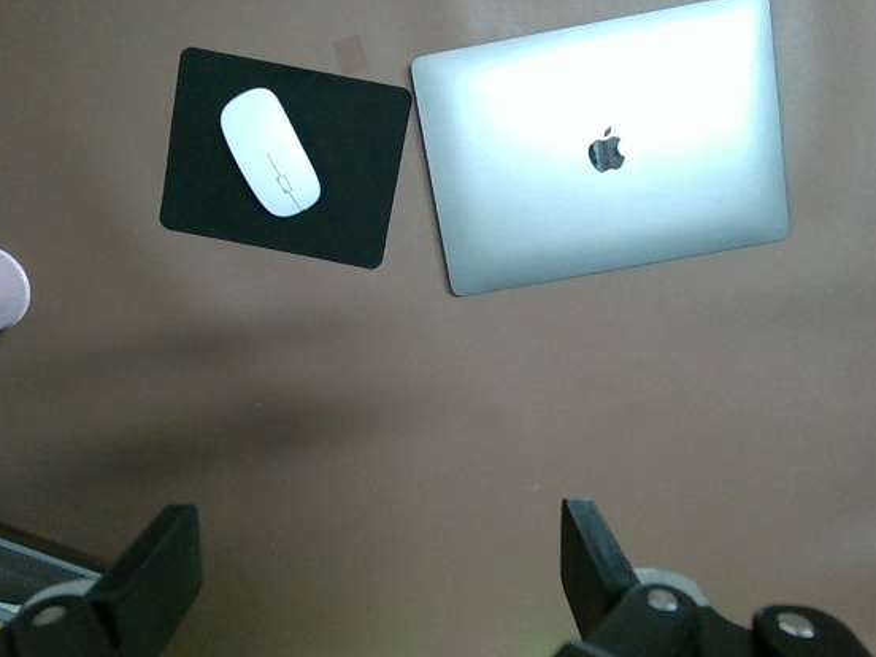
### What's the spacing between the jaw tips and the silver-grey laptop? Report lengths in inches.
Close to 17 inches.

